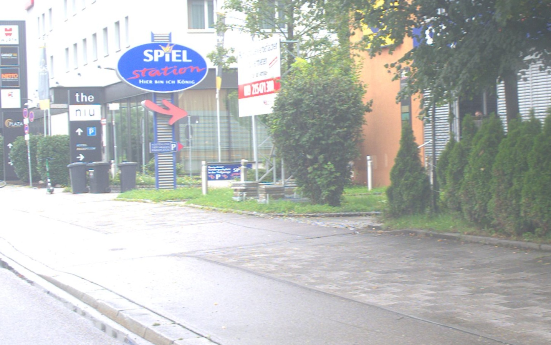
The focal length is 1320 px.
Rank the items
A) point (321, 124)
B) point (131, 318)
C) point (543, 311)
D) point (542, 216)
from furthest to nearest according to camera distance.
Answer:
1. point (321, 124)
2. point (542, 216)
3. point (131, 318)
4. point (543, 311)

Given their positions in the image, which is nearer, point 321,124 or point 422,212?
point 422,212

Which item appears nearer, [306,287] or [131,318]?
[131,318]

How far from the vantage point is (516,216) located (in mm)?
15329

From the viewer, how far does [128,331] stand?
38.3 ft

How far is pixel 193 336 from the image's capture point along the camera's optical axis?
10.6m

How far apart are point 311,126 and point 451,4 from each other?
5.57m

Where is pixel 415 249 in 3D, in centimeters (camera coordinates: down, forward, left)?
(95, 1644, -175)

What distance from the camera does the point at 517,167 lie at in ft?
49.9

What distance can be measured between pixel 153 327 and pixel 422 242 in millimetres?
6543

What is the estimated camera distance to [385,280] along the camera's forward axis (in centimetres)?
1350

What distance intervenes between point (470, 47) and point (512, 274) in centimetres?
698

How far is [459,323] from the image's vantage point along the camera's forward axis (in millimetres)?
10390

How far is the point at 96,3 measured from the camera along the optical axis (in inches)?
2961

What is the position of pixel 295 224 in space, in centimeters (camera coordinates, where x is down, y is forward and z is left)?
(86, 2232, -34)

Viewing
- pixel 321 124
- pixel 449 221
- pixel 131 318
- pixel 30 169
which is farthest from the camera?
pixel 30 169

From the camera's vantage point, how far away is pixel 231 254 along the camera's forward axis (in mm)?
17642

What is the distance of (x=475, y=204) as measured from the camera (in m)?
16.5

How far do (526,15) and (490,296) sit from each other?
16.3ft

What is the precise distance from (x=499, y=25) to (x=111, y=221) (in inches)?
454

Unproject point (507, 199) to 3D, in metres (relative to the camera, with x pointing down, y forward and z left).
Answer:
(0.31, 15.50, -2.74)

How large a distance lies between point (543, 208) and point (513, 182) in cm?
78

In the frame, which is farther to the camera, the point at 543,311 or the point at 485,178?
the point at 485,178
